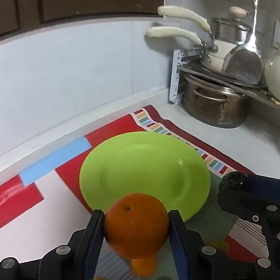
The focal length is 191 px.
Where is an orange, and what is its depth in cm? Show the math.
Position in the image: (136, 225)
Opposite edges: (103, 226), (168, 226)
Span in pixels = 168 − 103 = 65 px
Real span ≈ 3.6 cm
Distance = focal length × real span / span in pixels = 191 × 3.6 / 65 = 10.6 cm
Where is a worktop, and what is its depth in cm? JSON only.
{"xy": [255, 142], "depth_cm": 41.9}
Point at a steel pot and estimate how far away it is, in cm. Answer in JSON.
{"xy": [215, 104], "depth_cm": 41.3}
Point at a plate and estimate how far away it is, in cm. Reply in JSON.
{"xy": [138, 170], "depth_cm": 34.2}
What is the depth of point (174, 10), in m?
0.288
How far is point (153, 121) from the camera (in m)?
0.457
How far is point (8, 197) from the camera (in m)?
0.287
